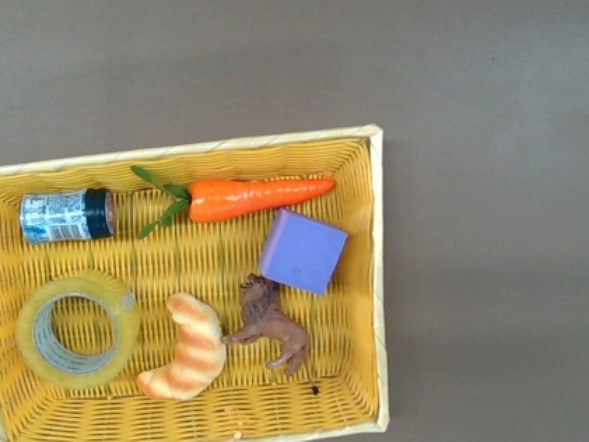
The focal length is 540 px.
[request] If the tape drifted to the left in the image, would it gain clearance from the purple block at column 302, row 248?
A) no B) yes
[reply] B
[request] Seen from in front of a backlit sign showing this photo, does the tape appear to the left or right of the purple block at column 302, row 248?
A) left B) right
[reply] A
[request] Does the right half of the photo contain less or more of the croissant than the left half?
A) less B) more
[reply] A
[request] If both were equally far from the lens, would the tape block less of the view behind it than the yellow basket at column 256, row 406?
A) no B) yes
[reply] B
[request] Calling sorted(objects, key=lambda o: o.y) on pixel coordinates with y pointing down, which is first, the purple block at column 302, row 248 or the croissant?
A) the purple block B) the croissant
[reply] A
